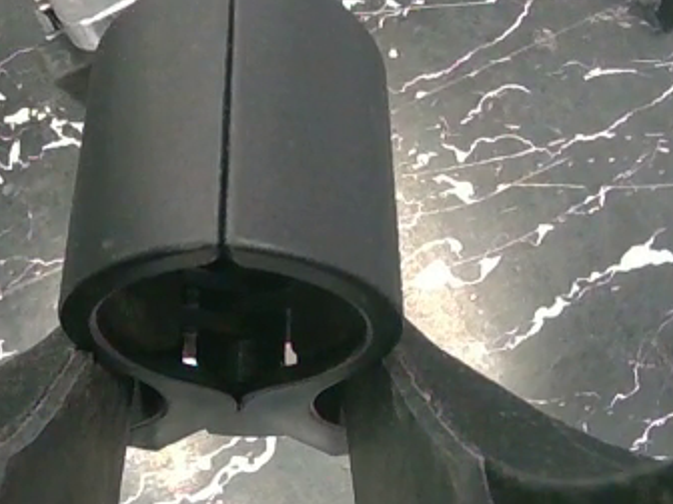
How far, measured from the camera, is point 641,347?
1.413 ft

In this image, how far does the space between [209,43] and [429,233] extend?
0.341m

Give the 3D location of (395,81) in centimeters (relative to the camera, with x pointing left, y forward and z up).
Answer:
(-3.1, 42.7, 9.3)

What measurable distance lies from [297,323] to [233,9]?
0.156 feet

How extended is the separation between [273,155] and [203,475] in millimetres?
360

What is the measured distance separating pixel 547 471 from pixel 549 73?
393mm

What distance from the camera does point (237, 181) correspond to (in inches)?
3.32

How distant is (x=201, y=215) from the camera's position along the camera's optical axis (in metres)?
0.082

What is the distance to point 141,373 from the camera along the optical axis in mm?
112

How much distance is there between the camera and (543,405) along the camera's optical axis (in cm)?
42.8

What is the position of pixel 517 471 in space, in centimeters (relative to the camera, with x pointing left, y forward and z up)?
(-1.4, 6.6, -1.7)

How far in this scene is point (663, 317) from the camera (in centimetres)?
43.2

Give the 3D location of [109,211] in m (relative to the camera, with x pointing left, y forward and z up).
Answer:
(0.026, 0.087, 0.005)

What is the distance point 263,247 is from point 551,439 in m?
0.034

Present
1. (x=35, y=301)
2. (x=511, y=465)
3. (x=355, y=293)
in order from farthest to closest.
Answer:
(x=35, y=301) → (x=355, y=293) → (x=511, y=465)

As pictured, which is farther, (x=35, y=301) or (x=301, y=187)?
(x=35, y=301)

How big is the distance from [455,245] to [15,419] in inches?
14.15

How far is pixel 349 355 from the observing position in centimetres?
11.0

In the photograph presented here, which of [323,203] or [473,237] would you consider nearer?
[323,203]

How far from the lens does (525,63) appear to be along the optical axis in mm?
431

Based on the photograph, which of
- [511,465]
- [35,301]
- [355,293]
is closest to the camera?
[511,465]

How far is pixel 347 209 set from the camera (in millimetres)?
92

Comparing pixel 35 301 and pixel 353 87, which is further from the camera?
pixel 35 301
